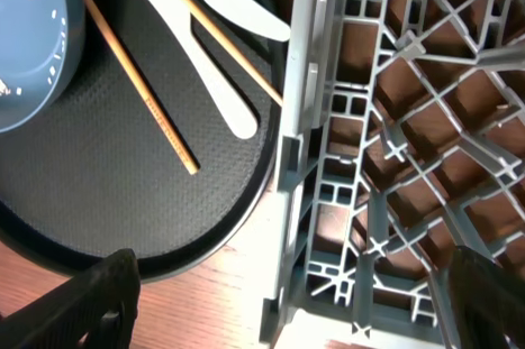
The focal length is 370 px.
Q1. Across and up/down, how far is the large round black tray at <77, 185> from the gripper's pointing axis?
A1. 20.3 cm left / 10.4 cm down

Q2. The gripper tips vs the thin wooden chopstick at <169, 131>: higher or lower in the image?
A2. lower

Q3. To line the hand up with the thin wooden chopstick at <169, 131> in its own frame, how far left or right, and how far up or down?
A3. 10.3 cm left / 4.4 cm down

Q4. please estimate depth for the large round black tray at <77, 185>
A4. 33.9 cm

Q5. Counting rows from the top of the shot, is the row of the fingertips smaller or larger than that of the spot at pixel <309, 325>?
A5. smaller

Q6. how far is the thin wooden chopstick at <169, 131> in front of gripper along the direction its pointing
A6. 20.7 cm

